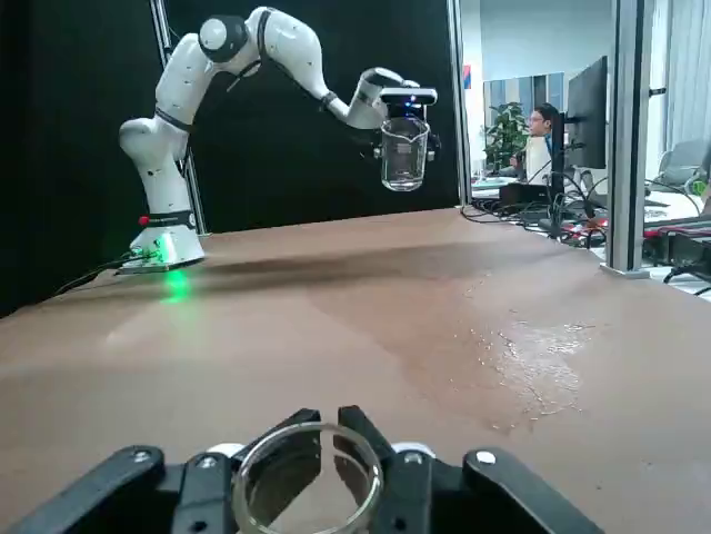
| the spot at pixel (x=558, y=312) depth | 0.579 m |
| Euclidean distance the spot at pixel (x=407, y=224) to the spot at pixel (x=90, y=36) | 1.136 m |
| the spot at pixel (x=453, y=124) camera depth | 1.791 m |
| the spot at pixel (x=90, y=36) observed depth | 1.264 m |
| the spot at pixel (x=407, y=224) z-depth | 1.536 m |
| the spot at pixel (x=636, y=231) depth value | 0.684 m |
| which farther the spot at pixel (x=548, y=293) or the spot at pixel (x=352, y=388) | The spot at pixel (x=548, y=293) |
